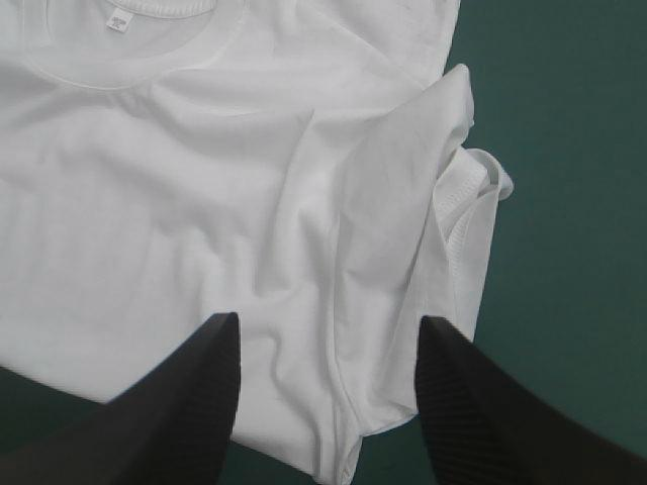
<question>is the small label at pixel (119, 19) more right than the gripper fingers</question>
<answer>No</answer>
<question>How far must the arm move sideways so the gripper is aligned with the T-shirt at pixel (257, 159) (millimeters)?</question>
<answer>Estimate: 46 mm to the left.</answer>
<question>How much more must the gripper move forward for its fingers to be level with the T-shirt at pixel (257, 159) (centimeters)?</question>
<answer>Something like 22.5 cm.</answer>
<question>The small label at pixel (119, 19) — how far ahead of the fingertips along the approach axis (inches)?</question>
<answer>11.5 in from the fingertips.</answer>
